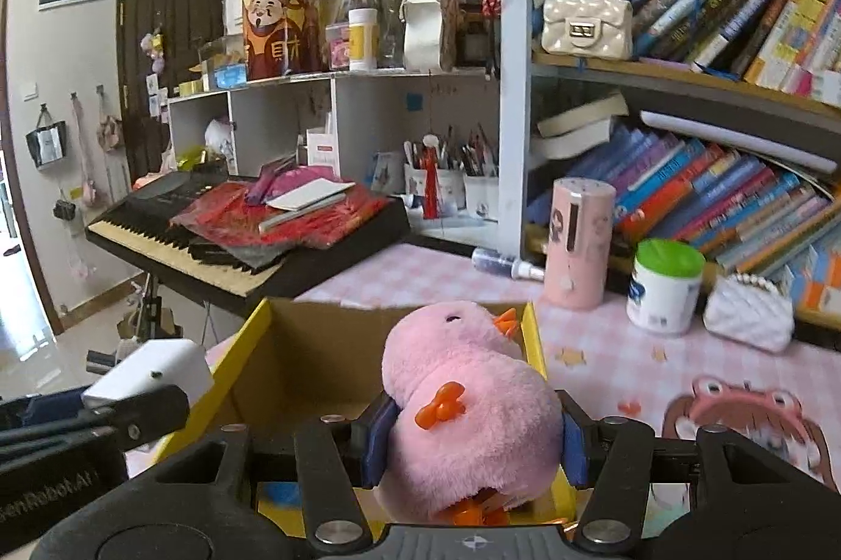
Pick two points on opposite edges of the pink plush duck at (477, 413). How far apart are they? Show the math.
Actual size ≈ 4.0 cm
Endpoints: (401, 411), (561, 416)
Size in pixels = sqrt((561 - 401)^2 + (416 - 411)^2) = 160 px
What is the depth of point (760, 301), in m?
0.511
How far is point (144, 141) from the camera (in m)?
1.790
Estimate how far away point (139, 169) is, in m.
1.927
